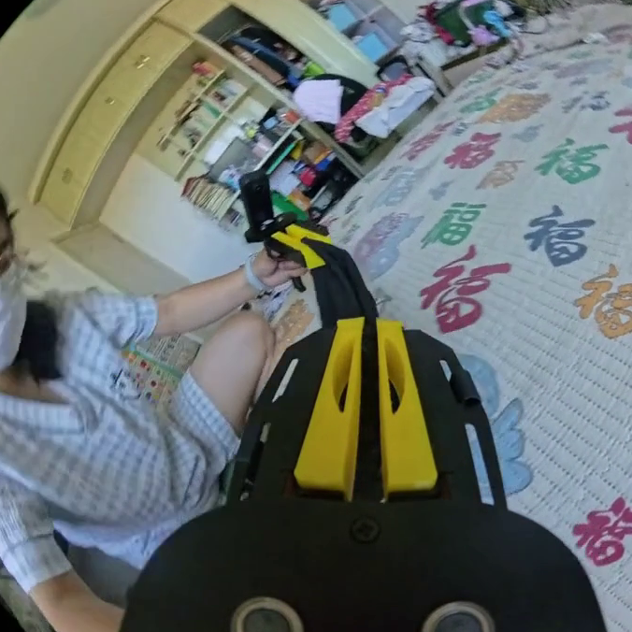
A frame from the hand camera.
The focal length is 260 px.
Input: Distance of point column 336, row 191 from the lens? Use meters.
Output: 2.401 m
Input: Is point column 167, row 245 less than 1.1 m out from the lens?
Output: no
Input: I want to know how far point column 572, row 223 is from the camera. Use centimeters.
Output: 18.1 cm
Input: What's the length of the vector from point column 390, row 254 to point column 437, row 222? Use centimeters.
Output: 10.2 cm
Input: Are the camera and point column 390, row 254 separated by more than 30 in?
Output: no
